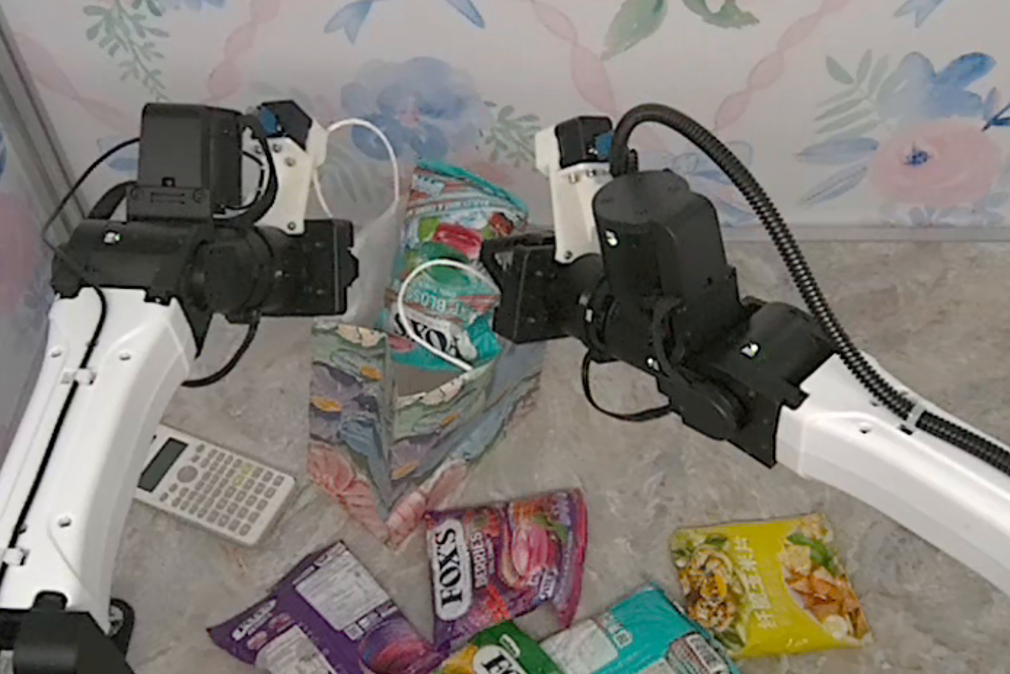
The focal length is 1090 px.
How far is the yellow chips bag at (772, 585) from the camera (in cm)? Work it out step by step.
Opposite edges: (688, 599), (856, 571)
Actual size ≈ 15.1 cm
Size in pixels = sqrt((856 - 688)^2 + (599 - 571)^2) = 170 px
Depth = focal length * actual size / size in pixels = 1090 * 15.1 / 170 = 96.8 cm
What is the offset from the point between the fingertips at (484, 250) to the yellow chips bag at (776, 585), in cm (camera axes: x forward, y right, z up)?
14.5, 24.5, -27.7
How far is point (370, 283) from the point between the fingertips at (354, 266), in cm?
3.9
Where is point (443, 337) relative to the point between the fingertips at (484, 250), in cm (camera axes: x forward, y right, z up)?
2.4, -3.2, -6.4
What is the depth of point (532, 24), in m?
1.069
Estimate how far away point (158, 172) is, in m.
0.632
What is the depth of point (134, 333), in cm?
54.6
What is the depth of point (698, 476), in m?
1.037
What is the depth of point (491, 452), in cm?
104.0
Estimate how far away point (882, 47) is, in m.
1.095
